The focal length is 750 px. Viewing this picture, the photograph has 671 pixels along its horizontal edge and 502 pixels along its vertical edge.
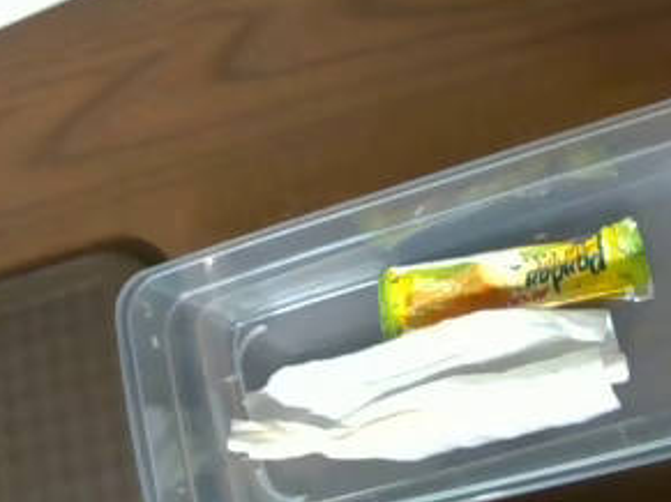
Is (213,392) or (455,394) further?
(213,392)

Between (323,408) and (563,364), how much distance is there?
121 mm

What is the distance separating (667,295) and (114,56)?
36.6 cm

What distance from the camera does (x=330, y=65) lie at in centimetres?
45.7

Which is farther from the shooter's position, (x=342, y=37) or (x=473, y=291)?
(x=342, y=37)

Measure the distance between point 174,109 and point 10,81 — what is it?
0.425ft

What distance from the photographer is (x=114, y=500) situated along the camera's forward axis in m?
0.423

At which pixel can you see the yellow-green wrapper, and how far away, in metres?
[513,279], 0.371 metres

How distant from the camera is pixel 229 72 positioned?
0.473 m

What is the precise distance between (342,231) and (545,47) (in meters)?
0.164

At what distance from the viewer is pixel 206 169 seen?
18.14 inches

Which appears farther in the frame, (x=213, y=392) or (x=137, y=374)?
(x=213, y=392)

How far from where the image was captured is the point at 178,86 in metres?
0.480

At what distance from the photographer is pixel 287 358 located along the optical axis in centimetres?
41.1

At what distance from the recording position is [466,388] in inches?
14.13

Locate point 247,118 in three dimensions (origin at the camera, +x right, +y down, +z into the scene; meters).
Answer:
(-0.054, -0.080, 0.462)

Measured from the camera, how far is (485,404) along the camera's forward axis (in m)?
0.357

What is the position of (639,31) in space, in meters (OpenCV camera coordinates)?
(0.164, -0.118, 0.416)
